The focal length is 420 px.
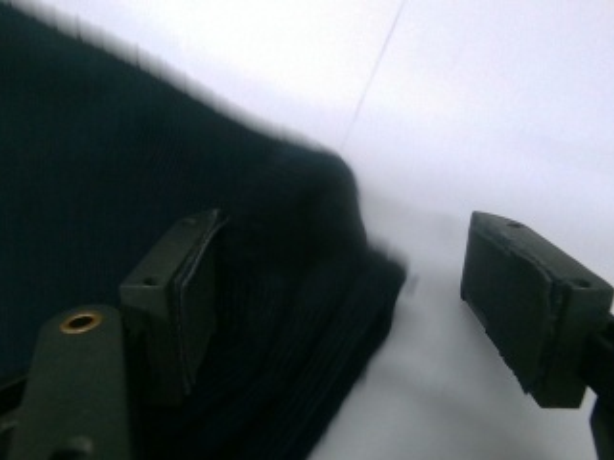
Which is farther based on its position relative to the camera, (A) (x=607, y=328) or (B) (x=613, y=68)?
(B) (x=613, y=68)

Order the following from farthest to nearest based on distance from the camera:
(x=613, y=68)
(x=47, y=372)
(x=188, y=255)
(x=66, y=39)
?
(x=66, y=39)
(x=613, y=68)
(x=188, y=255)
(x=47, y=372)

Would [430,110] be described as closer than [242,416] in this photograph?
No

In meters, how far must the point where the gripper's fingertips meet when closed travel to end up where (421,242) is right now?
0.023

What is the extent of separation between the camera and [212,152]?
128mm

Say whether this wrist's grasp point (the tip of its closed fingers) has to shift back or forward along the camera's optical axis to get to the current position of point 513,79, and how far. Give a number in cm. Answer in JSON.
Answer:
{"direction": "forward", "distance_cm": 2.8}

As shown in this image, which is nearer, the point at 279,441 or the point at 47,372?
the point at 47,372

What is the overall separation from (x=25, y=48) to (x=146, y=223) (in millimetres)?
111

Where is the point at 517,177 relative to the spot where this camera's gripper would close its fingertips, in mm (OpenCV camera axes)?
(52, -22, 11)

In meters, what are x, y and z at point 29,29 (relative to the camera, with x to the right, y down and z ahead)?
(-0.114, -0.082, 0.171)

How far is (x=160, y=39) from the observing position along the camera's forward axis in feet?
0.562

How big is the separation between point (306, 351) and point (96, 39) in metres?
0.159

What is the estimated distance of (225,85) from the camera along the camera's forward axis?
0.154m

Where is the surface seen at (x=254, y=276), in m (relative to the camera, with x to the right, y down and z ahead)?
(-0.012, 0.011, 0.097)

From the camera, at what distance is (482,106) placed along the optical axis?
13.6 cm

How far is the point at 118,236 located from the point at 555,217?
0.400 ft

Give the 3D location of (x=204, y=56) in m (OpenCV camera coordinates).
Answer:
(-0.040, -0.068, 0.163)

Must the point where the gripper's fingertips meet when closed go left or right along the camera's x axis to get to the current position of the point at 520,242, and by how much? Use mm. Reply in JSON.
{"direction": "right", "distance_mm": 30}

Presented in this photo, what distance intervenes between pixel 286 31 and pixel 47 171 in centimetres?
10.1

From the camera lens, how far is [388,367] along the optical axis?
0.100 meters

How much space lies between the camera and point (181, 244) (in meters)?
0.085

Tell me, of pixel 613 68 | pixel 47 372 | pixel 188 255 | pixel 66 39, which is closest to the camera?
pixel 47 372

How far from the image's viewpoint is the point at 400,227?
120 mm

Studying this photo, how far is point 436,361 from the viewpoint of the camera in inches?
4.01

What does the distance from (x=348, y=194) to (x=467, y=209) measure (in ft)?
0.118

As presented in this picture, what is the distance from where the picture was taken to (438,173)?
126 mm

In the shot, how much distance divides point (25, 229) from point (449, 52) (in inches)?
5.93
